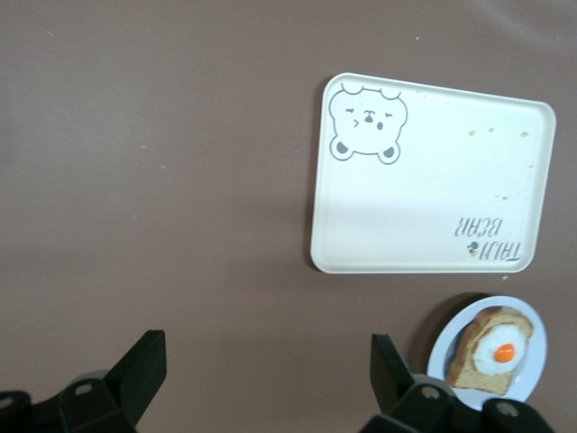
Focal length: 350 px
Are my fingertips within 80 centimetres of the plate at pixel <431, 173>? Yes.
